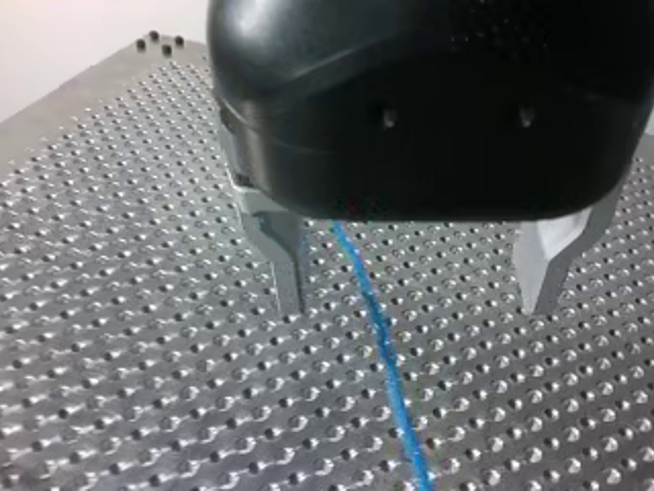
- Ranking the surface at x=33, y=291 and the surface at x=571, y=465 by distance from the camera, which comes out farther?
- The surface at x=33, y=291
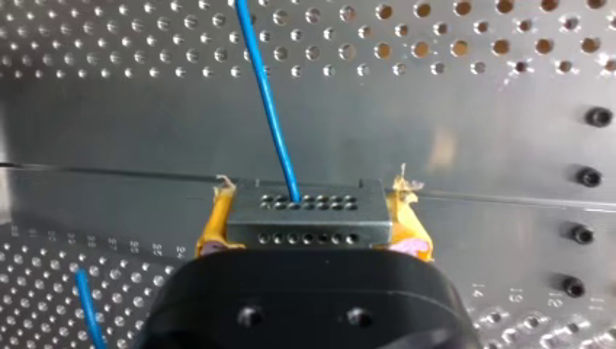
- Ranking the connector @ x=305, y=223 and the surface at x=419, y=192 by distance from the camera, which comes out farther?
- The surface at x=419, y=192
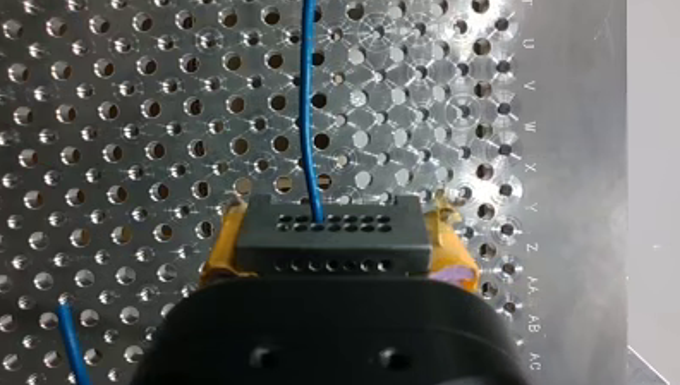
- Ranking the black connector @ x=328, y=236 and the surface at x=644, y=238 by distance from the camera, which comes out farther?
- The surface at x=644, y=238
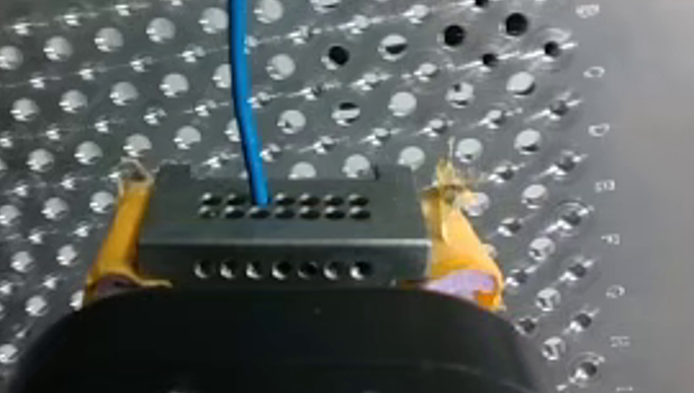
- Ranking the connector @ x=278, y=235 and the surface at x=65, y=214 by distance from the camera, which comes out farther?
- The surface at x=65, y=214
